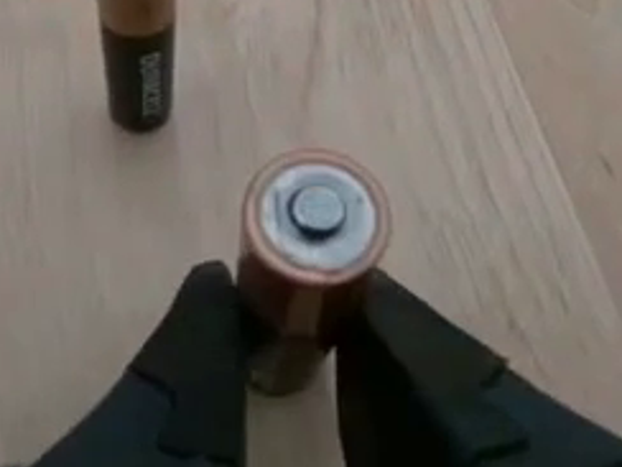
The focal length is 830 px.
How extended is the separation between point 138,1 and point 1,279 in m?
0.047

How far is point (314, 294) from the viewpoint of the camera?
8.5cm

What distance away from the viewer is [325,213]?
0.276ft

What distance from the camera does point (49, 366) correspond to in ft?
0.374

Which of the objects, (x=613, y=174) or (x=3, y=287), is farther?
(x=613, y=174)

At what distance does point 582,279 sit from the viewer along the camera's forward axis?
0.134 m

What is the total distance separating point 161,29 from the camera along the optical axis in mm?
102

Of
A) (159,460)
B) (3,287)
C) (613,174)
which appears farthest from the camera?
(613,174)

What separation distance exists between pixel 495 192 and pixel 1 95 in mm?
80

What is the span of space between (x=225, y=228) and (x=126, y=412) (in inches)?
2.35

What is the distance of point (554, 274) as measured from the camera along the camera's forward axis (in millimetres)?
133

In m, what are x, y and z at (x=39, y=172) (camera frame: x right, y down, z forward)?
(-0.042, -0.009, 0.122)

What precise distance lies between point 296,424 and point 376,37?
65mm

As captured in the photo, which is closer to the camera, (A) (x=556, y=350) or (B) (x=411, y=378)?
(B) (x=411, y=378)

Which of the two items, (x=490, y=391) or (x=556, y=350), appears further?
(x=556, y=350)

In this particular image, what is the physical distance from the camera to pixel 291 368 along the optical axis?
0.108 meters

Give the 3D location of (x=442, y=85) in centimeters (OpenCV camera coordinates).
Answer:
(2.1, -2.5, 14.0)

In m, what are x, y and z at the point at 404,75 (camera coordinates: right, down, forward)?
(0.015, -0.027, 0.139)

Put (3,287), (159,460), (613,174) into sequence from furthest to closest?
1. (613,174)
2. (3,287)
3. (159,460)

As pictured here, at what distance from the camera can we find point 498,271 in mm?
131

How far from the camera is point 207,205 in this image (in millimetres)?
126

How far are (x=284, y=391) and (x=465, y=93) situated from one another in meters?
0.059

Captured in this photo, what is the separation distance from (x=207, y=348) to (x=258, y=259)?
0.010m
